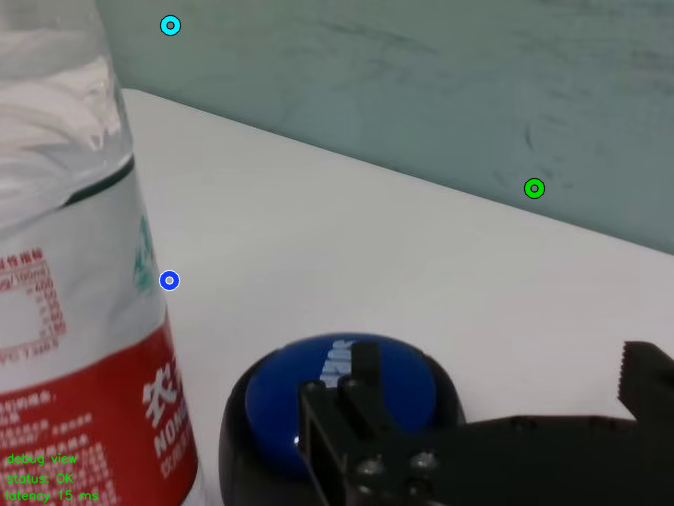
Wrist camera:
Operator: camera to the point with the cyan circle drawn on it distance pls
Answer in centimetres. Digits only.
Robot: 69.6
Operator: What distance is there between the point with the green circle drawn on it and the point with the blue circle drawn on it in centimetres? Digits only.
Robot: 23.2
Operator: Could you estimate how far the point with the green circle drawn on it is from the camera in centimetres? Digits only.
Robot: 40.8
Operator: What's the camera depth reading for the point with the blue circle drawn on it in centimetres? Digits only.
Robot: 36.4
